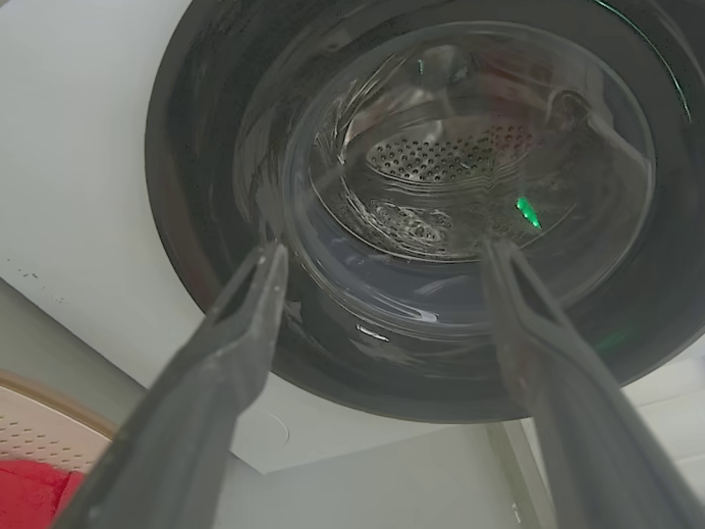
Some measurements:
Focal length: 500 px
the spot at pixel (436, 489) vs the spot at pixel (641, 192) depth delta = 82.4 cm.
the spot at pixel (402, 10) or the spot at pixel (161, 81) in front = The spot at pixel (402, 10).
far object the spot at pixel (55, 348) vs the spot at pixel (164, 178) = The spot at pixel (55, 348).
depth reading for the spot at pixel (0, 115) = 43.0 cm.
